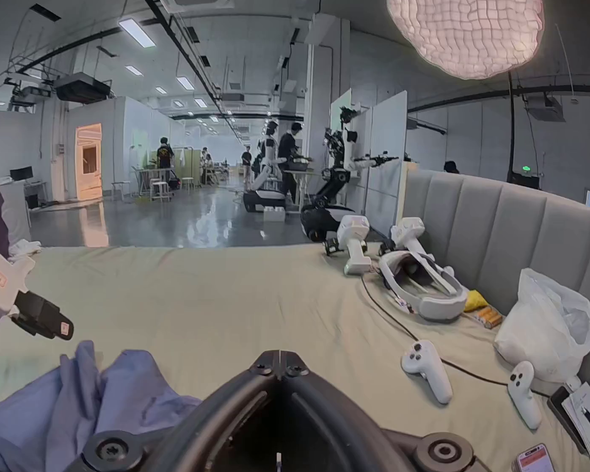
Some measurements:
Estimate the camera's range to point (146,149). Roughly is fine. Approximately 605 centimeters
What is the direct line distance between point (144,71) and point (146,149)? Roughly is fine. Approximately 243 centimeters
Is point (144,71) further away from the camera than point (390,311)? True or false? True
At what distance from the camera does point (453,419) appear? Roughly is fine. Approximately 24 centimeters
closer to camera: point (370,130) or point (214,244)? Point (214,244)
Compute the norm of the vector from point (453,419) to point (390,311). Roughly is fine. Approximately 31 centimeters
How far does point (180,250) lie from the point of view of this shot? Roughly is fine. Approximately 85 centimeters
